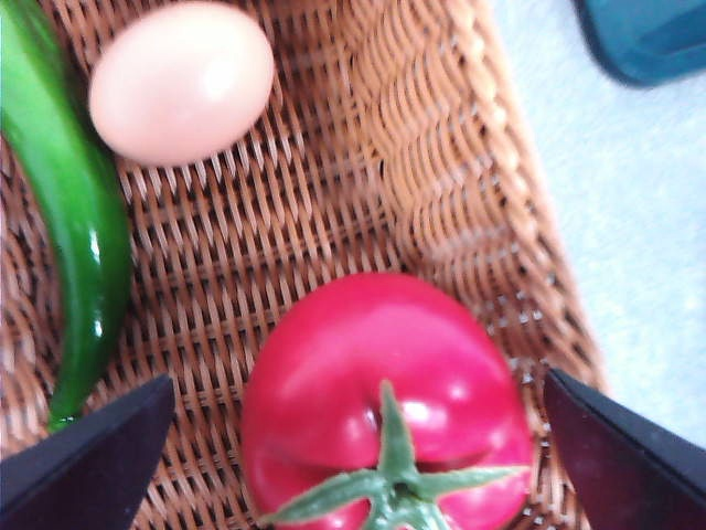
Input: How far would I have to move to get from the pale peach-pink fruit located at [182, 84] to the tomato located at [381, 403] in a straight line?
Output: 11.3 cm.
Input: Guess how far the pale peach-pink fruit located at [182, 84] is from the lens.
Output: 15.5 cm.
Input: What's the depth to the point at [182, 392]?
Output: 18.4 cm.
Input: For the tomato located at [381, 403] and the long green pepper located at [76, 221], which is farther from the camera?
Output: The long green pepper.
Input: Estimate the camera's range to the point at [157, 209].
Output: 18.6 cm.
